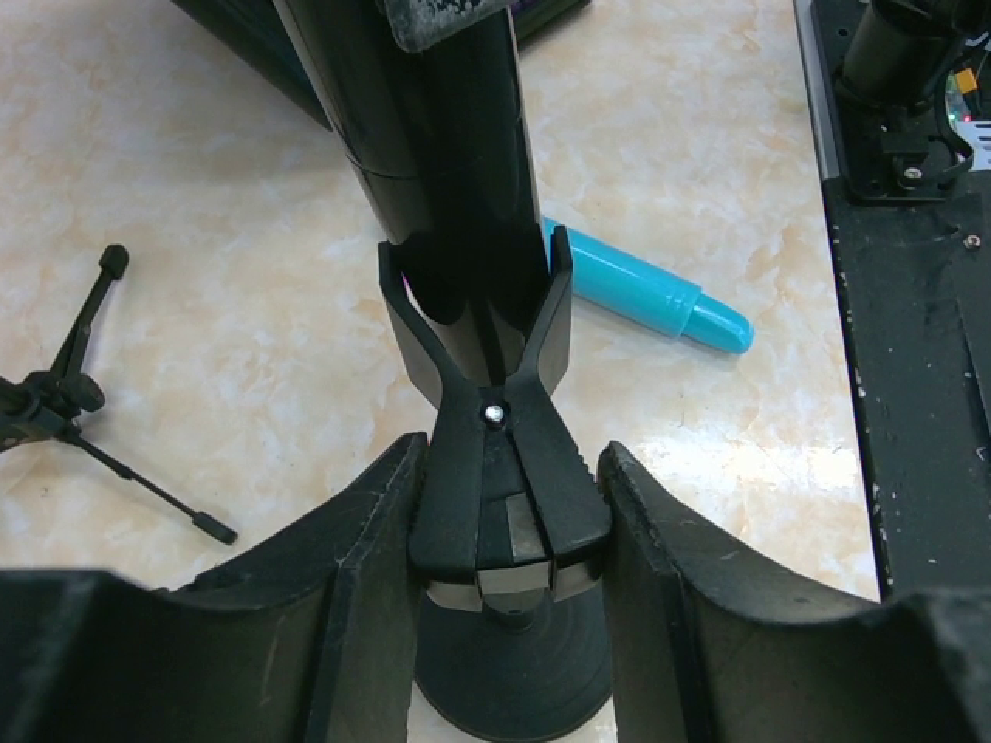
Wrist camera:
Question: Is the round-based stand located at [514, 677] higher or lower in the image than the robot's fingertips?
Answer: lower

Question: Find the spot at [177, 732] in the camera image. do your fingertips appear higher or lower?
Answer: higher

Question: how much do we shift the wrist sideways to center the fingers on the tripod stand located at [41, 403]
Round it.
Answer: left by 9 in

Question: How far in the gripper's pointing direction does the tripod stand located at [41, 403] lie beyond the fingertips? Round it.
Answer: about 5 in

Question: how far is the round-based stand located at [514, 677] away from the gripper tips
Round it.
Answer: about 8 in

